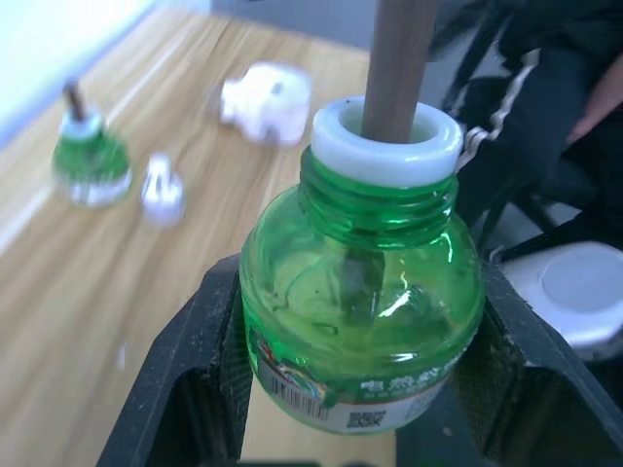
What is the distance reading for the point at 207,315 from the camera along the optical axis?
0.07 meters

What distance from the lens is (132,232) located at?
243mm

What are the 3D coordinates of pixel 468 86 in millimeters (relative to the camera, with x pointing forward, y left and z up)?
(908, -371, 351)

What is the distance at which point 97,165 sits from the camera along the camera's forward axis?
0.25 meters

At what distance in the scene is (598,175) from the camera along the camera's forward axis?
0.83 metres

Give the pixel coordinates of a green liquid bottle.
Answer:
[360, 303]

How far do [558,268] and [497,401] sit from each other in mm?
297

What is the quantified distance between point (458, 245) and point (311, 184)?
0.03 m

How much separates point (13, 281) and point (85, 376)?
0.242ft

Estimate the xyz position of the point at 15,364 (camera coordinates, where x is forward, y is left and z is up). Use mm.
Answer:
(181, 143, -63)

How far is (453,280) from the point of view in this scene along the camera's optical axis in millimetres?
64

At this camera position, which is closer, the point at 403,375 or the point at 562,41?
the point at 403,375

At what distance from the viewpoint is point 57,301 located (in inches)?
8.07

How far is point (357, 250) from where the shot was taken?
0.197 feet

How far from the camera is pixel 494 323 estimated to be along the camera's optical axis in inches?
2.56

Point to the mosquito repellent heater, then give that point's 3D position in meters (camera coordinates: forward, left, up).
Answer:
(265, 97), at (0.318, 0.040, 0.112)

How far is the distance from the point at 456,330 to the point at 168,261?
205mm

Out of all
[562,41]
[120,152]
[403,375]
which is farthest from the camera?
[562,41]

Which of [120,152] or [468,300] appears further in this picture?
[120,152]
